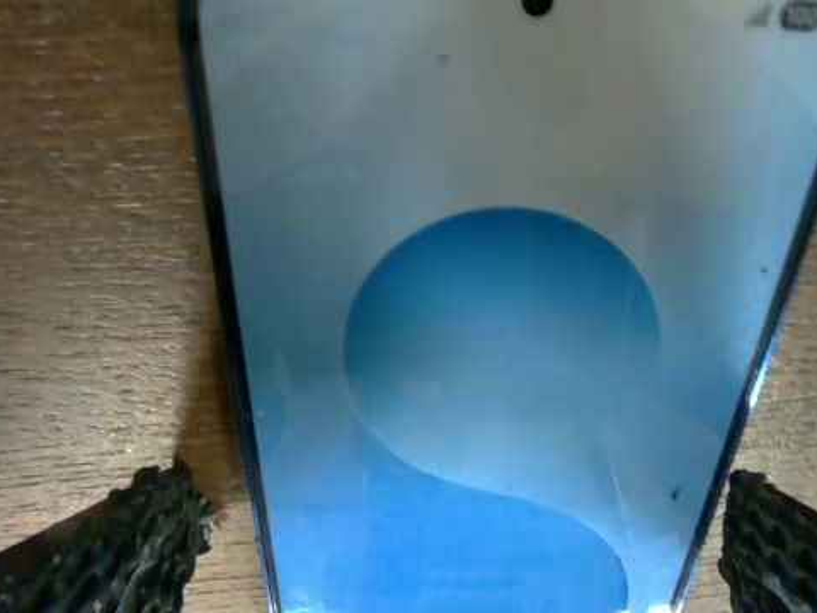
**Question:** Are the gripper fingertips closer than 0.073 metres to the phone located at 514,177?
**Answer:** Yes

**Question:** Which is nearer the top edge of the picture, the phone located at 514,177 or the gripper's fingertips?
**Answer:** The phone located at 514,177

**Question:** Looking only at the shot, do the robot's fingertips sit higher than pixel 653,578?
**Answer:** Yes

